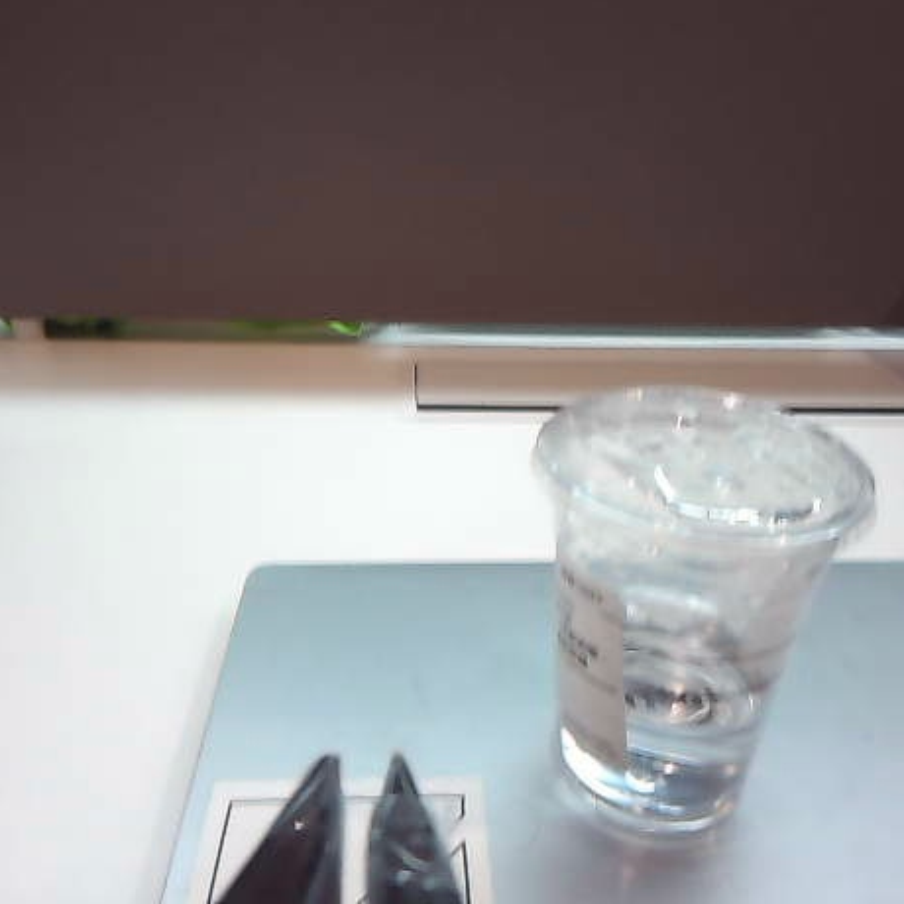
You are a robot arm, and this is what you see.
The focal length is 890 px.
find the forward offset of the cup at x=706, y=506 from the fingertips along the approach axis
a: 27.7 centimeters
b: 9.7 centimeters
c: 19.5 centimeters
d: 13.8 centimeters

d

How far do I shift left or right to line up with the cup at x=706, y=506?
a: 7.7 centimeters to the left
b: 7.7 centimeters to the right

b

